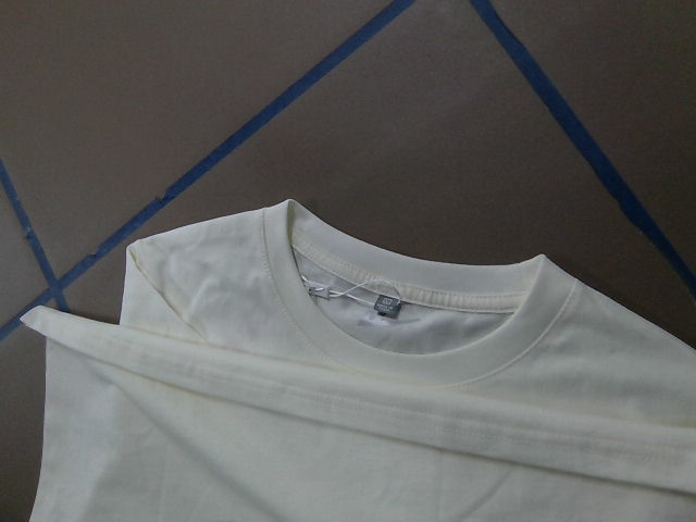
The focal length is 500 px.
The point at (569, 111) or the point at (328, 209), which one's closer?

I'd say the point at (569, 111).

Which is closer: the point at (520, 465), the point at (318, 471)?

The closer one is the point at (520, 465).

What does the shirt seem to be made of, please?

It seems to be made of a soft woven or knitted fabric, possibly cotton.

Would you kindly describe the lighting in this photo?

Rather dim and muted.

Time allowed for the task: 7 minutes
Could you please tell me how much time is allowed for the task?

The time allowed for the task is 7 minutes.

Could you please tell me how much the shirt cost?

Sorry, the photo can't show that.

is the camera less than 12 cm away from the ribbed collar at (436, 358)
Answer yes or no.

No

